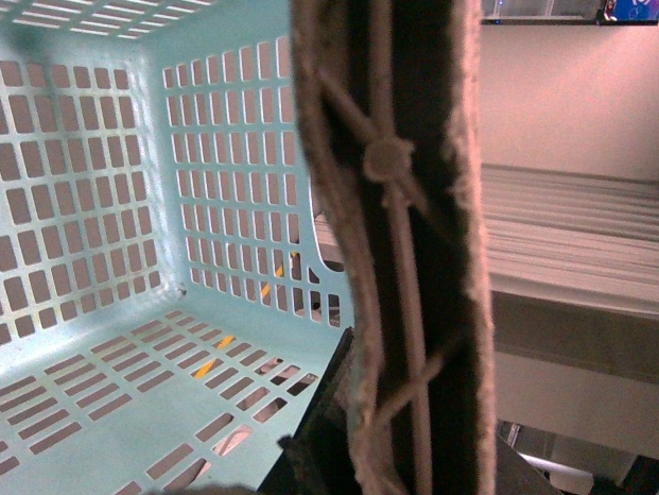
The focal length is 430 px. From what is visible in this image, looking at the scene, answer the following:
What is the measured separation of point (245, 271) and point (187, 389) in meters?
0.09

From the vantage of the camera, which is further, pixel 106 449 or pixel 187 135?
pixel 187 135

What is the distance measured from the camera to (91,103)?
28.3cm

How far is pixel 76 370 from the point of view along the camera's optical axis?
0.28m

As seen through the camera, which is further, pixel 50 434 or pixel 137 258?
pixel 137 258

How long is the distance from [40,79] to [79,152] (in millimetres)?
47

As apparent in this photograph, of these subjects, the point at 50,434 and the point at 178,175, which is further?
the point at 178,175

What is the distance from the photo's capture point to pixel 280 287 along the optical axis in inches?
12.32

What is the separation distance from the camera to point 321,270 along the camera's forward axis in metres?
0.28

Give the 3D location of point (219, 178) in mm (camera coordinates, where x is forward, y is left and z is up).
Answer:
(310, 81, 50)

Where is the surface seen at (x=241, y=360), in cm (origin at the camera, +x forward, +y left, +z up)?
(29.1, 6.1, -7.8)

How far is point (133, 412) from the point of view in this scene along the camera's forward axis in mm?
248

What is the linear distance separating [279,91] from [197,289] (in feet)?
0.58

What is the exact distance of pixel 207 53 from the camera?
27.7 centimetres

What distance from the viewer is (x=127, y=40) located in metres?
0.29

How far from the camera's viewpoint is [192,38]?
275 mm

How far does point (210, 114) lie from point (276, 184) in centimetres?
6.5
